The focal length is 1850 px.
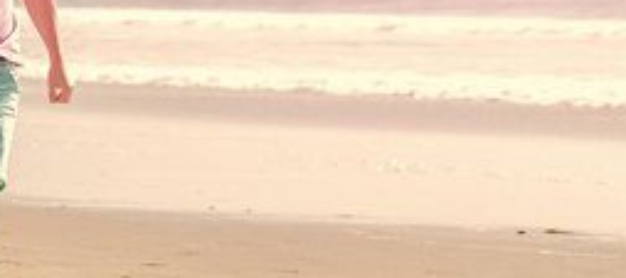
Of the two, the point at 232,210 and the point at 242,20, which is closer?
the point at 232,210

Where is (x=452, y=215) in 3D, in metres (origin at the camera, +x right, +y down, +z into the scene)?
(0.86, 0.47, 11.46)

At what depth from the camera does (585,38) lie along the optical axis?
43.2 m

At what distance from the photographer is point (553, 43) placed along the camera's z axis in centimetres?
4011

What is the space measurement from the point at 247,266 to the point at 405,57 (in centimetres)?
2362

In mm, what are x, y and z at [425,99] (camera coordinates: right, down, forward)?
(1327, -469, 22005)

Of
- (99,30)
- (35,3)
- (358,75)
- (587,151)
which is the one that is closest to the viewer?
(35,3)

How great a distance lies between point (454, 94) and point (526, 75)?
4.61m

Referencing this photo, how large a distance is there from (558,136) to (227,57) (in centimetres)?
1592

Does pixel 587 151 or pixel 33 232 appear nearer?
pixel 33 232

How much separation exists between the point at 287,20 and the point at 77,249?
49184mm

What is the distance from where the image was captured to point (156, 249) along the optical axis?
981 cm

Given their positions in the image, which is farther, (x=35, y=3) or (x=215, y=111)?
(x=215, y=111)

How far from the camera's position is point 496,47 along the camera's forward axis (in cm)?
3714

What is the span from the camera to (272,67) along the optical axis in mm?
29063

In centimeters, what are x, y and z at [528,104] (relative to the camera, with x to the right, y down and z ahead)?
(245, -39, 2123)

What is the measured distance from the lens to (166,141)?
16.3 meters

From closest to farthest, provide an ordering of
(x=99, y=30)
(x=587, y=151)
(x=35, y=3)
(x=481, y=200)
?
(x=35, y=3)
(x=481, y=200)
(x=587, y=151)
(x=99, y=30)

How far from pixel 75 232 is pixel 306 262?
1.57 m

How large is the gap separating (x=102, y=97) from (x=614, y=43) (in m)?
21.1

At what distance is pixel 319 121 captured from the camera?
734 inches

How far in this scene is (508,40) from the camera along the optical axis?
4121 cm

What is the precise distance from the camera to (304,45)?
38.3 m
